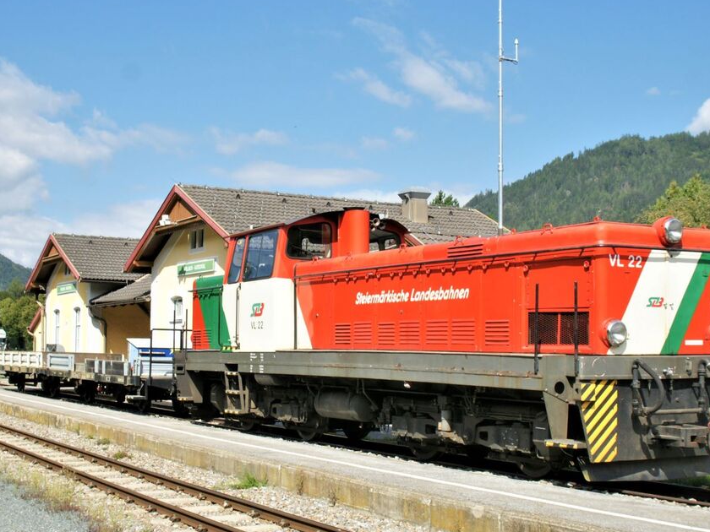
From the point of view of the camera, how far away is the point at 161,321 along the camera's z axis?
29054 millimetres

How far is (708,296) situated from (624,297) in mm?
1436

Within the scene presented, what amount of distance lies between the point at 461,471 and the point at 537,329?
2.48m

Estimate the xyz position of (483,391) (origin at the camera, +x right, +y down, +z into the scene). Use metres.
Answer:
(1.67, 1.65, 10.78)

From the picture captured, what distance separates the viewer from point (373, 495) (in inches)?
360

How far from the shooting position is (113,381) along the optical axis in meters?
21.6

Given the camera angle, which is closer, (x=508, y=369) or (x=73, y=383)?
(x=508, y=369)

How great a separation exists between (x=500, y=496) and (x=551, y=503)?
2.00ft

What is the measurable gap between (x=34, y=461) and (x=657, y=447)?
30.9 feet

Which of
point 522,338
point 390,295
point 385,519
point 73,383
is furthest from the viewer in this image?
point 73,383

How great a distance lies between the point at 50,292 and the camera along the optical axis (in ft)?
129

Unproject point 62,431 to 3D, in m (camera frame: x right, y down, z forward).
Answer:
(-6.49, 3.66, 17.73)

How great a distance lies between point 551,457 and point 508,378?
1075 mm

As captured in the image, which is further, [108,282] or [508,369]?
[108,282]

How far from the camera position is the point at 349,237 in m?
14.3

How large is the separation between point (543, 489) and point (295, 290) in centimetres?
617

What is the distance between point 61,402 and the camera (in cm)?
2491

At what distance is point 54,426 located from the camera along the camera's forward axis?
60.2ft

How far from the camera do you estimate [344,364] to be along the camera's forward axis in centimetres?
1267

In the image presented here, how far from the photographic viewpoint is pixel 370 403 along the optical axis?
1291 cm

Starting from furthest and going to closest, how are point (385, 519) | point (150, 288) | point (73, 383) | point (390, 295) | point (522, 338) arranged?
1. point (150, 288)
2. point (73, 383)
3. point (390, 295)
4. point (522, 338)
5. point (385, 519)

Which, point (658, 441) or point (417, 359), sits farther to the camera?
point (417, 359)

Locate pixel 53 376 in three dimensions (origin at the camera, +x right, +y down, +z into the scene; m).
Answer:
(-9.78, 3.58, 25.99)
